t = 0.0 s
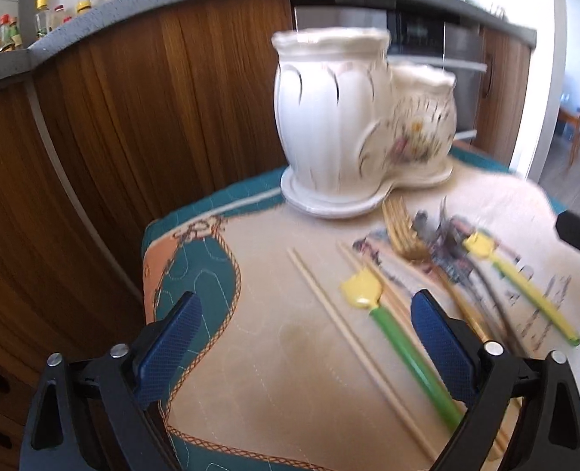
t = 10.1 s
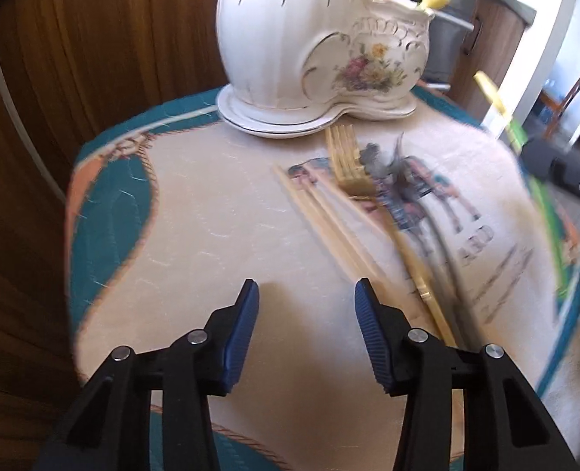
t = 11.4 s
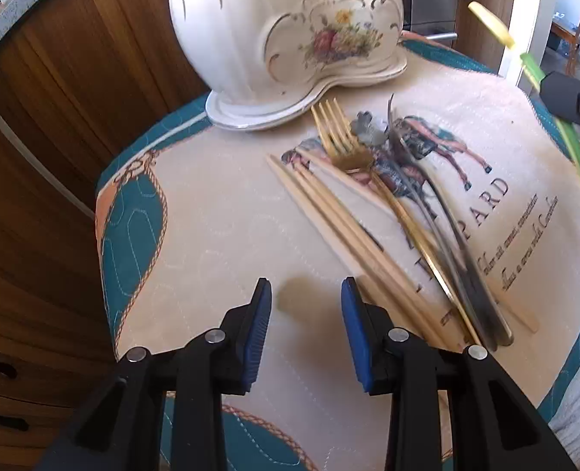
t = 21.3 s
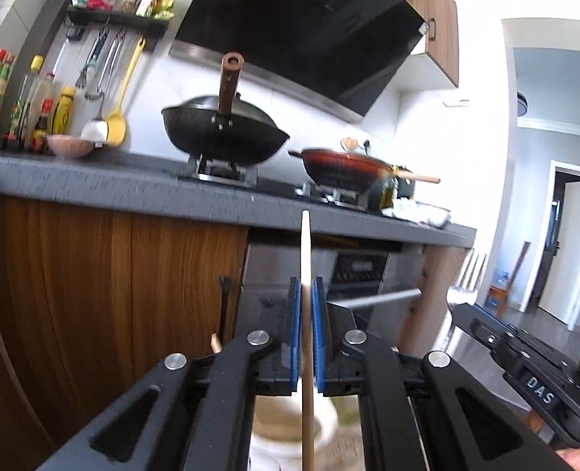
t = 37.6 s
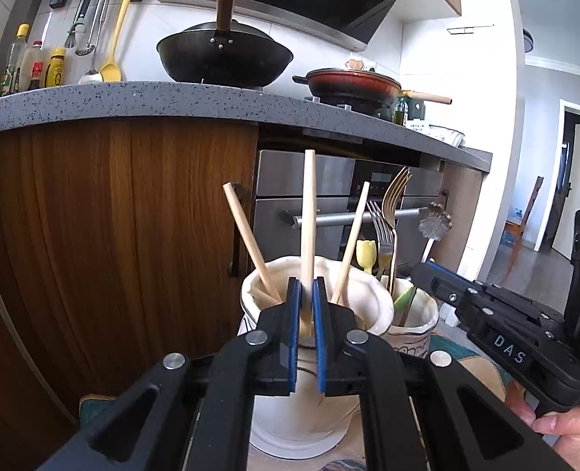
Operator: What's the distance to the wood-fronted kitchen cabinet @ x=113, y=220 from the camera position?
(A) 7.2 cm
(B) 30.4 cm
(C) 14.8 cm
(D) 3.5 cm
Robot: (B)
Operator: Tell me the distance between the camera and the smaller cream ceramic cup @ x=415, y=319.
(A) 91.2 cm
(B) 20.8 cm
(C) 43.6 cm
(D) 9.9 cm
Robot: (B)
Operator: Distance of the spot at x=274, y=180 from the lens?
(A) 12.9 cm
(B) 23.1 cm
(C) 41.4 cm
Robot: (C)
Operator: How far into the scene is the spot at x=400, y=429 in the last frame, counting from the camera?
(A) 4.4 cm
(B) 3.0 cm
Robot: (A)
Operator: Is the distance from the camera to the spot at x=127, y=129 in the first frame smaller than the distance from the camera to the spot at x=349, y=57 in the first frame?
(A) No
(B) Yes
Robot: (A)
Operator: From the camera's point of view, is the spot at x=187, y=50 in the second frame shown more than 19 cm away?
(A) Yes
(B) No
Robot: (A)
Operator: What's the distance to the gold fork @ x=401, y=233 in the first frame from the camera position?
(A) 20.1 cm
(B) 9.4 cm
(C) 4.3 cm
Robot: (A)
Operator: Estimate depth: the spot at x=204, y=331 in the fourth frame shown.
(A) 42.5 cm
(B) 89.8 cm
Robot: (A)
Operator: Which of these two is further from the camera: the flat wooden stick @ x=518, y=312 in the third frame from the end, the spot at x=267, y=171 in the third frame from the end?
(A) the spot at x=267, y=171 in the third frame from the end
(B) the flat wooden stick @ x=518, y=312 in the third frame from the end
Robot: (A)
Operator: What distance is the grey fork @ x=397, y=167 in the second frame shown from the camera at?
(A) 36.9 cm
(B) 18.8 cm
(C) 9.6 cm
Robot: (B)
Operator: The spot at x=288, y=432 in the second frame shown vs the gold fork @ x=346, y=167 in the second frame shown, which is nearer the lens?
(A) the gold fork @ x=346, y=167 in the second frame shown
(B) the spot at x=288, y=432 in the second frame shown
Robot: (B)
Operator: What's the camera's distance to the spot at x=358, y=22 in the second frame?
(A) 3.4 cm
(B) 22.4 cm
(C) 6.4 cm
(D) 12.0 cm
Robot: (D)
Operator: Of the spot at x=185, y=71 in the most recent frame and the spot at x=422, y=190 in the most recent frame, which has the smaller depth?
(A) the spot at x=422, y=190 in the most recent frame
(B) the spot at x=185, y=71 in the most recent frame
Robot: (B)
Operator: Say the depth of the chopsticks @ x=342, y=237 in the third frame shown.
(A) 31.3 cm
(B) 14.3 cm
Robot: (B)
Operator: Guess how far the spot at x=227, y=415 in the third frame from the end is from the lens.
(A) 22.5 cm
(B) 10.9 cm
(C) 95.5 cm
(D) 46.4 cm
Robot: (B)
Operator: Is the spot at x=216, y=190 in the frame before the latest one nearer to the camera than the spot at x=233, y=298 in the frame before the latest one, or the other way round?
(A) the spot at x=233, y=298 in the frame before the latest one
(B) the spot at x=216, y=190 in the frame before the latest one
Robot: (B)
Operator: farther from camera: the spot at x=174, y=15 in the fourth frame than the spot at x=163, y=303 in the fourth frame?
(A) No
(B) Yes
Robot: (B)
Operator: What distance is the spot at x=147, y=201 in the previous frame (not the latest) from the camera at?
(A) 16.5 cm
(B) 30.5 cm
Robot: (B)
